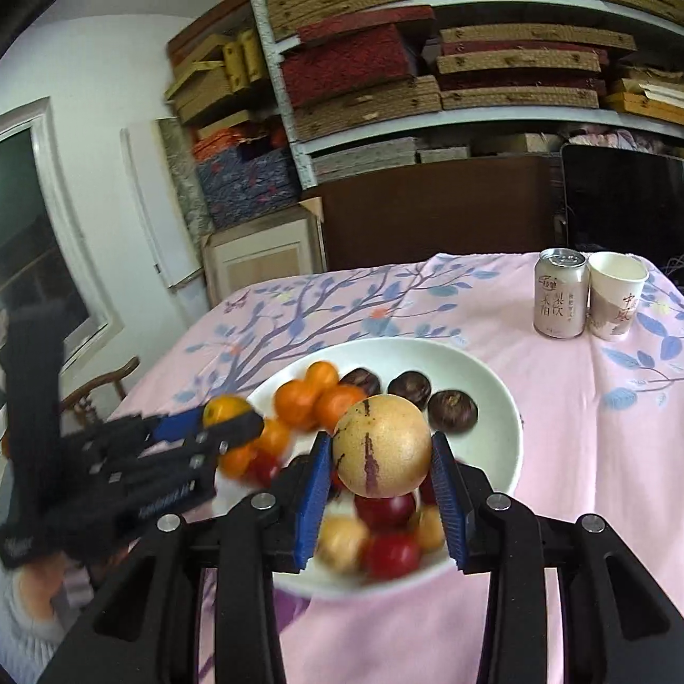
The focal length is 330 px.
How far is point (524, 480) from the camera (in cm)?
21.1
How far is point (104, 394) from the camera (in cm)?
89.4
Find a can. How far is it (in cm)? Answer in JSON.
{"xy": [560, 269], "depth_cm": 28.5}
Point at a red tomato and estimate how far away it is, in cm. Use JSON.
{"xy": [381, 514], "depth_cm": 18.2}
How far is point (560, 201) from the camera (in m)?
0.838
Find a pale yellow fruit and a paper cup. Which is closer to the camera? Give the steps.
Pale yellow fruit: at (381, 438), depth ≈ 11.4 cm
Paper cup: at (612, 310), depth ≈ 27.6 cm
Depths: 11.4 < 27.6
Answer: pale yellow fruit
